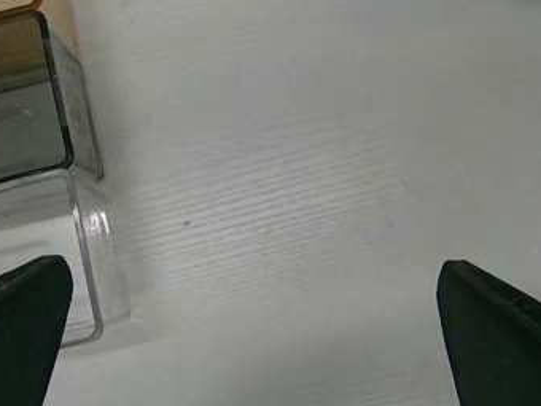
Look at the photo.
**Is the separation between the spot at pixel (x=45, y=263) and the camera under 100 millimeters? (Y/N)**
N.

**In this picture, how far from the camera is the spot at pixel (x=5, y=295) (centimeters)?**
12 centimeters.

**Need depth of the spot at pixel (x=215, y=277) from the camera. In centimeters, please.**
34 centimeters.

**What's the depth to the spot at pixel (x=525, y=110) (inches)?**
14 inches.

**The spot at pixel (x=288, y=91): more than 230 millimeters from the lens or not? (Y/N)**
Y.

